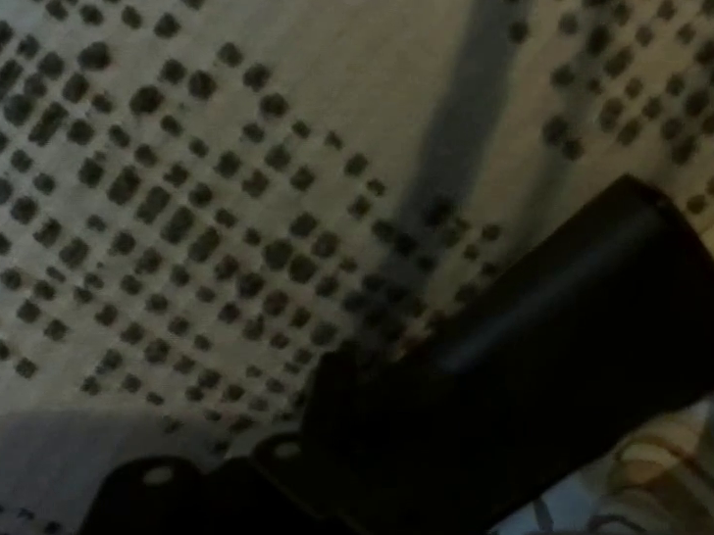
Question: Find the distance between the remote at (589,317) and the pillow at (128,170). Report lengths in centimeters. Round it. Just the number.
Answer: 10

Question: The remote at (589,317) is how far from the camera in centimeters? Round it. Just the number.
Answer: 15

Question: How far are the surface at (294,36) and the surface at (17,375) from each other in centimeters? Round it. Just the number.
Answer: 10

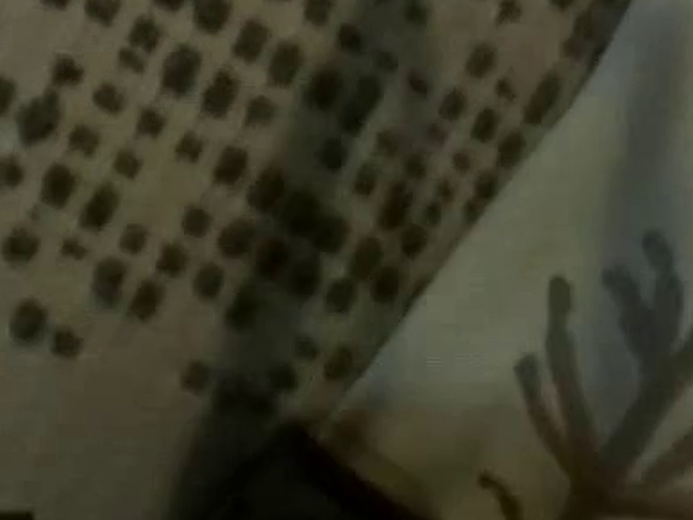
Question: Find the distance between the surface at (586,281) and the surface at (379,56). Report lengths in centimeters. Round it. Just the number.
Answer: 5

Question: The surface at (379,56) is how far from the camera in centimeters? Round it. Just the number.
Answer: 20

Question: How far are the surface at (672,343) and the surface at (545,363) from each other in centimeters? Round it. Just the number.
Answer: 2

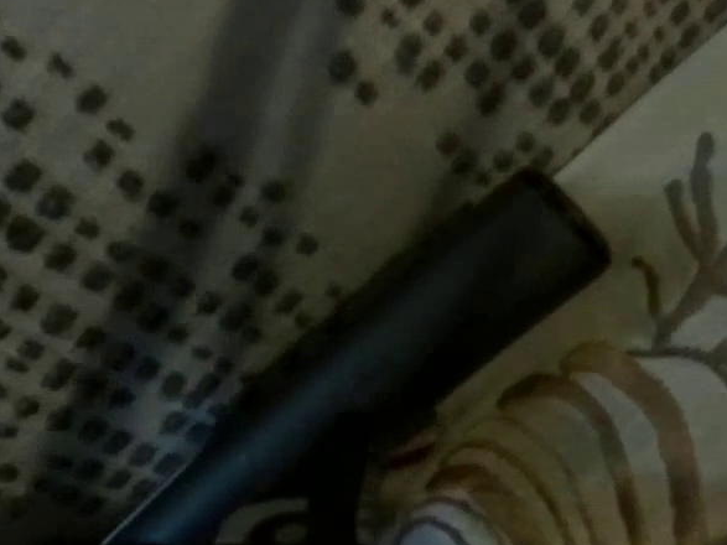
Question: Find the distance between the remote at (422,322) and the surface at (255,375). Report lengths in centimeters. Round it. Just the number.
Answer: 4

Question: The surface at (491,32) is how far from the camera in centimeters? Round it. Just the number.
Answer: 18

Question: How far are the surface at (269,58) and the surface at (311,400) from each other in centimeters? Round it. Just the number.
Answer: 6

